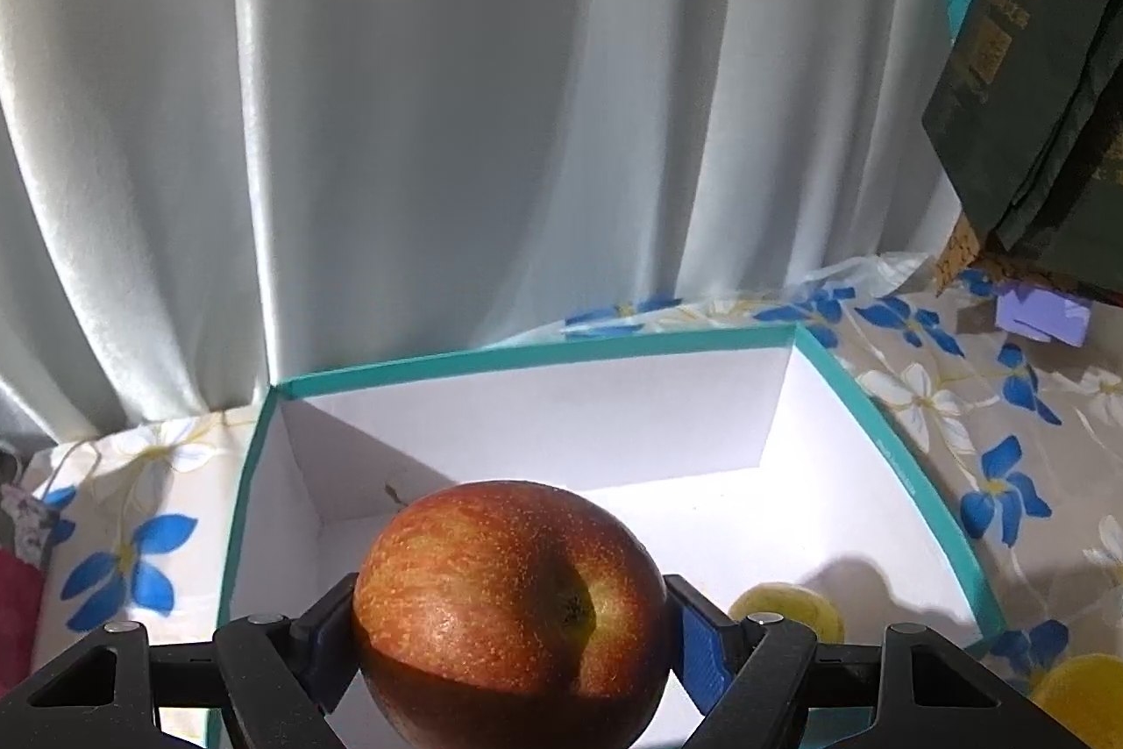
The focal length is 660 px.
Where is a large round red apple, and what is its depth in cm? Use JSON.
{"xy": [512, 622], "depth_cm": 10.1}
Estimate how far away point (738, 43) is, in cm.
41.1
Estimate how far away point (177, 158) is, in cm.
34.2
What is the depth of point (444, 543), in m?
0.110
